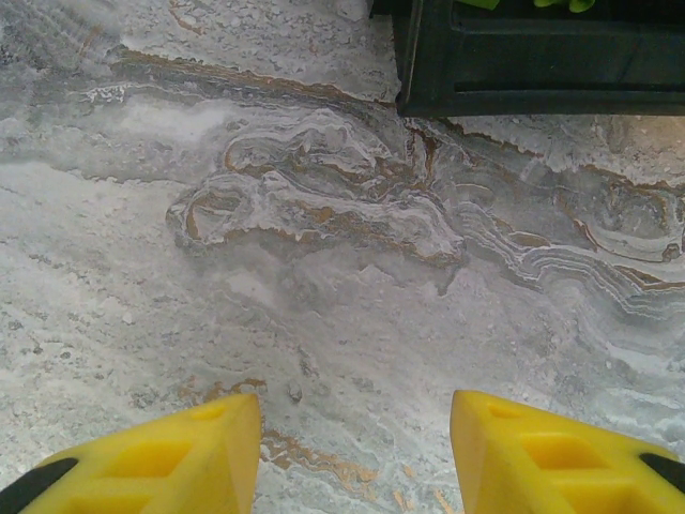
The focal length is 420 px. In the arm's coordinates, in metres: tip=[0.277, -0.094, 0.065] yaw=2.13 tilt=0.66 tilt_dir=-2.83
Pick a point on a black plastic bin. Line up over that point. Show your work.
Black plastic bin: pixel (519, 58)
Spot straight below the gripper: (325, 388)
Offset right in the picture ≈ 0.053 m
Offset up in the picture ≈ 0.100 m
Picture right, in the arm's axes = (cos(yaw), sin(yaw)) = (cos(2.13), sin(2.13)) = (-0.531, 0.848)
Picture up, in the arm's axes = (-sin(yaw), cos(yaw)) = (-0.848, -0.531)
Move = offset right · picture right + offset up · picture up = 0.053 · (-0.531, 0.848) + 0.100 · (-0.848, -0.531) = (-0.113, -0.008) m
New position = tip + move = (0.277, -0.094) + (-0.113, -0.008) = (0.164, -0.102) m
Length of the move = √((-0.113)² + (-0.008)²) = 0.113 m
Lined up before moving (within 0.02 m)? 0.113 ≥ 0.02, so no
